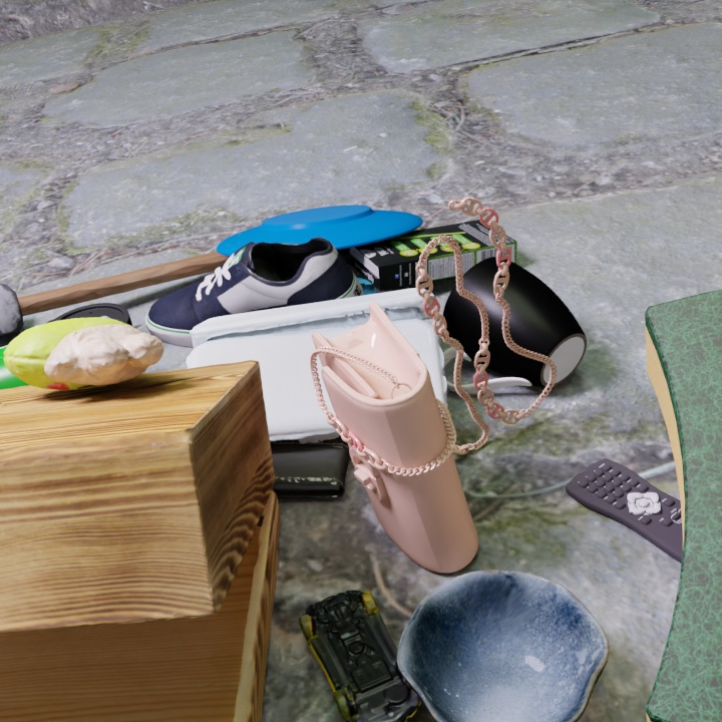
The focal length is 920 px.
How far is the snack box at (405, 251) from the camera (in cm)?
92.9
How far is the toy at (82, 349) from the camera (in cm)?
58.1
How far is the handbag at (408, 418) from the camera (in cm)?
60.3
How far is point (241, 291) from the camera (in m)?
0.848
